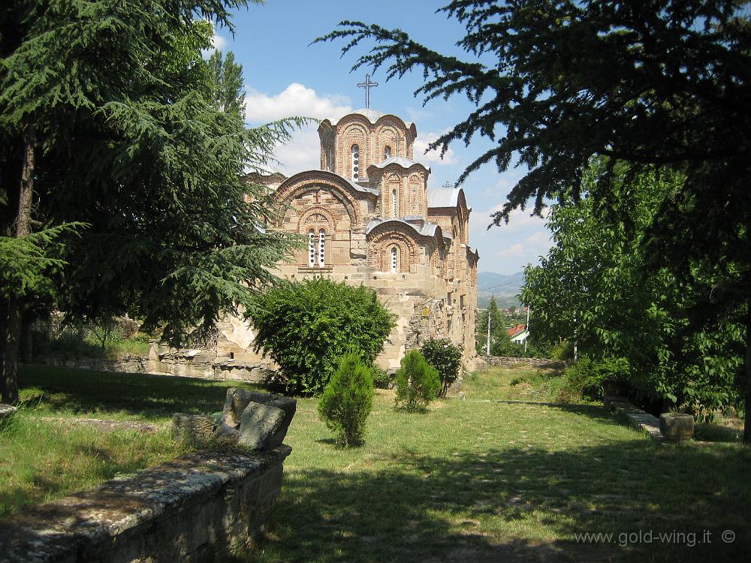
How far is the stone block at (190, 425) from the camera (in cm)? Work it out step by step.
Edges: (171, 426), (214, 429)
Real span ~ 31.9 cm
Apparent span = sqrt((214 - 171)**2 + (429 - 426)**2) = 43 px
Focal length ~ 610 px
Distance = focal length * real span / apparent span = 610 * 31.9 / 43 = 452.5 cm
